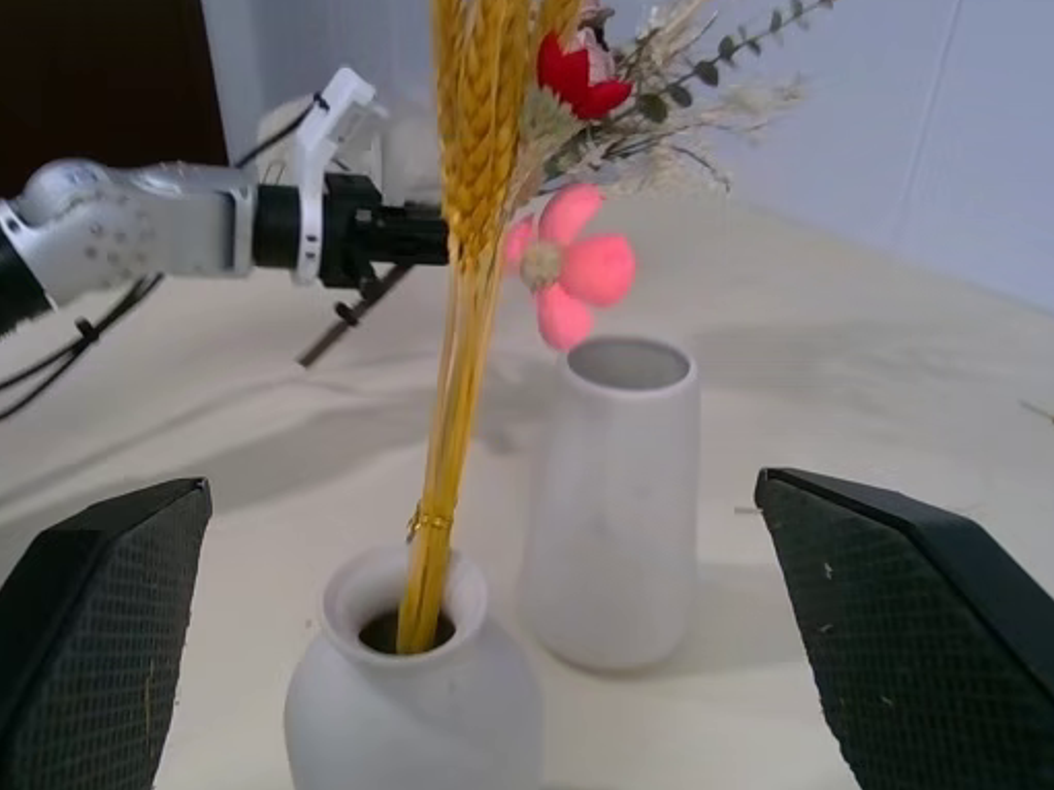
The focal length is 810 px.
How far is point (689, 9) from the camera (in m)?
0.216
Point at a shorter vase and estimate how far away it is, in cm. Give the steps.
Pixel: (609, 580)
Edge pixels: (606, 669), (613, 339)
Size in the image = √((613 - 606)² + (669 - 339)²) = 330 px
Actual size ≈ 13.9 cm
Depth = focal length × actual size / size in the image = 810 × 13.9 / 330 = 34.1 cm
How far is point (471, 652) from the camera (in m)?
0.214
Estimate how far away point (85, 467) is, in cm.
50.3
